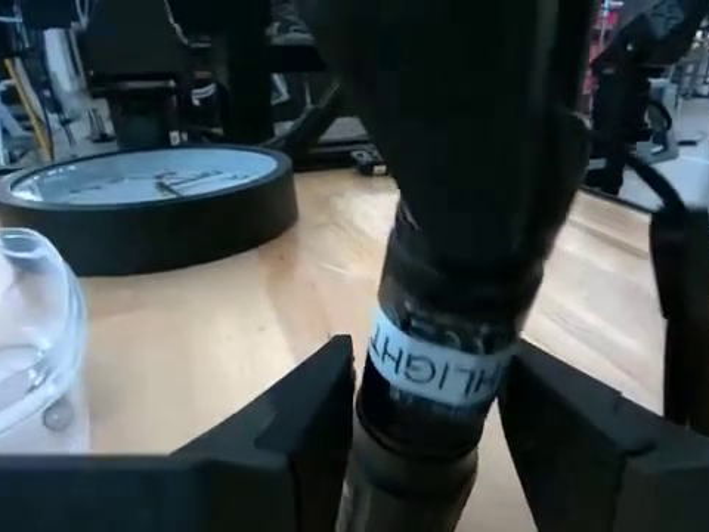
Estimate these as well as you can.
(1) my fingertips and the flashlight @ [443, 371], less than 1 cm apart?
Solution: No.
